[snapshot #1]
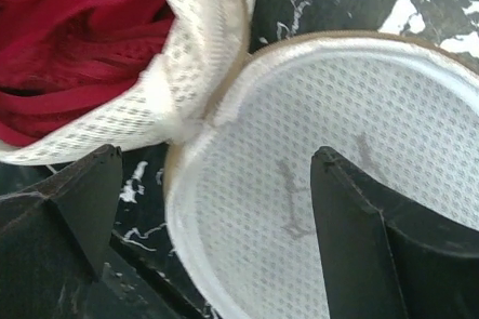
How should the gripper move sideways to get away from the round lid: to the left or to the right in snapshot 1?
left
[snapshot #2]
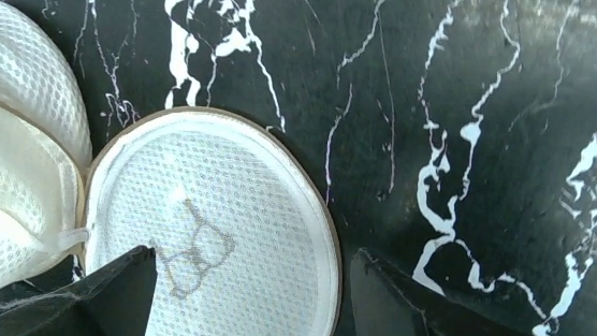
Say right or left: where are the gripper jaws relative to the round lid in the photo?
right
